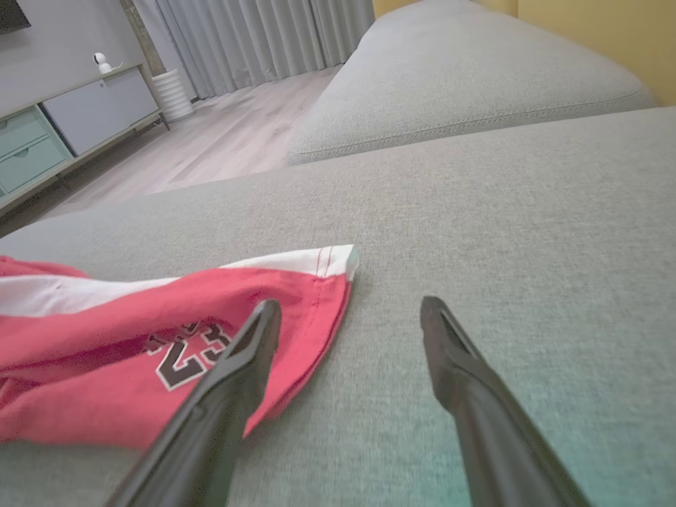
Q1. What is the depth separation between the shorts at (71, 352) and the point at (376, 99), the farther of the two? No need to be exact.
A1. 43 cm

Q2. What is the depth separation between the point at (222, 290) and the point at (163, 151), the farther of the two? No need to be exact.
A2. 218 cm

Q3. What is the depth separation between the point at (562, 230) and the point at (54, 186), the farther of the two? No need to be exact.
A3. 198 cm

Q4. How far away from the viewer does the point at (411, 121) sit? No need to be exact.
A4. 52 cm

